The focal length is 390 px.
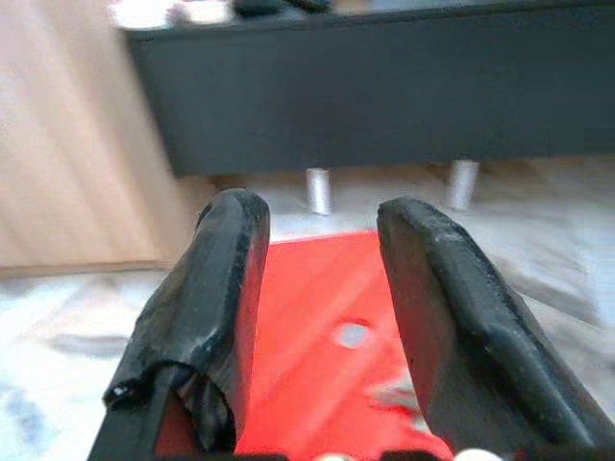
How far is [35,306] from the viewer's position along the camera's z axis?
3.073 ft

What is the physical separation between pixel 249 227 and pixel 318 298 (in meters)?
0.281

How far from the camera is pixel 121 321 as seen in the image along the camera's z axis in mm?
880

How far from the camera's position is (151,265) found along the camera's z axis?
926 millimetres

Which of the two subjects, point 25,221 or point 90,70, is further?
point 25,221

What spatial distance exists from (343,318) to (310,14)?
2.194 ft

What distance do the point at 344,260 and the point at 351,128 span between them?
542 mm

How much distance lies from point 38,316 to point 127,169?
462 millimetres

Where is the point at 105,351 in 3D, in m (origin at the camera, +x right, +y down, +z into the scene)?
(-0.426, 0.280, 0.827)

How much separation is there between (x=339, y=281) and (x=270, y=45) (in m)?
0.597

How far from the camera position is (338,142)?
878mm

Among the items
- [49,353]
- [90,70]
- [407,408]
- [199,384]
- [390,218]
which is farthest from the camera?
[49,353]

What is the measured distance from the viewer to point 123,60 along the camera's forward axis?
77.0cm

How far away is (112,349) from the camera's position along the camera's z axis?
0.829 m

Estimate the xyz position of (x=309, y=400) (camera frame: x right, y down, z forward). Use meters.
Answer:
(0.006, 0.128, 0.274)

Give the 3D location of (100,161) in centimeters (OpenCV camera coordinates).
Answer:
(-39.1, -11.9, 74.3)

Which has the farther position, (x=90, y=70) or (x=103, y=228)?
(x=103, y=228)

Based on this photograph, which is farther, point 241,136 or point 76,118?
point 241,136

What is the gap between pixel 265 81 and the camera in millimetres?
809

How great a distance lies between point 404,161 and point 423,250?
2.865ft

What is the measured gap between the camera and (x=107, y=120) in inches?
27.56

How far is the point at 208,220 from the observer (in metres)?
0.076

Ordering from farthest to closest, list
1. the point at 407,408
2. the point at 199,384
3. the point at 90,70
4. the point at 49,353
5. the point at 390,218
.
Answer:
the point at 49,353, the point at 90,70, the point at 407,408, the point at 390,218, the point at 199,384
